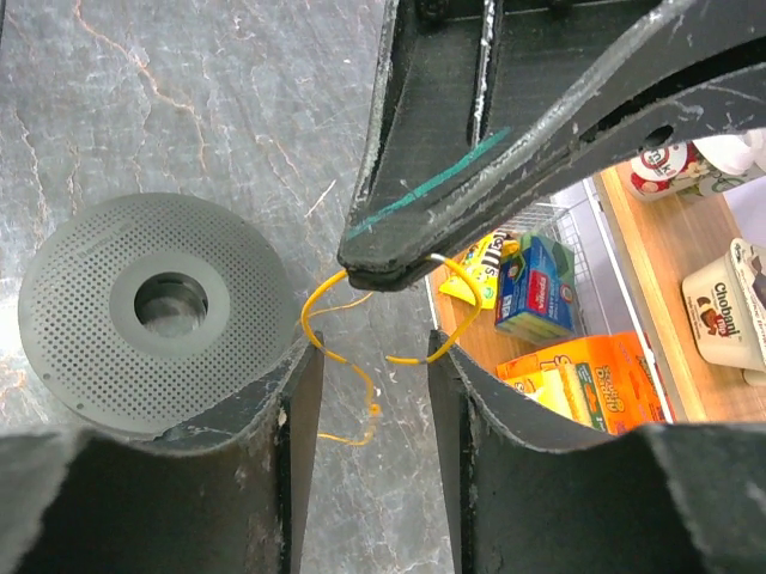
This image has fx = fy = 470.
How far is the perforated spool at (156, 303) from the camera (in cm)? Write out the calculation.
True size ~ 19.7 cm
Opposite edges: (37, 374), (264, 239)
Size in the image = sqrt((264 - 37)**2 + (374 - 239)**2) = 264 px
Depth = focal length * true size / size in the image = 470 * 19.7 / 264 = 35.1 cm
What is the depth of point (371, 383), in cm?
49.6
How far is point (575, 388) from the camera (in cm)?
44.4
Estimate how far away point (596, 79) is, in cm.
8.8
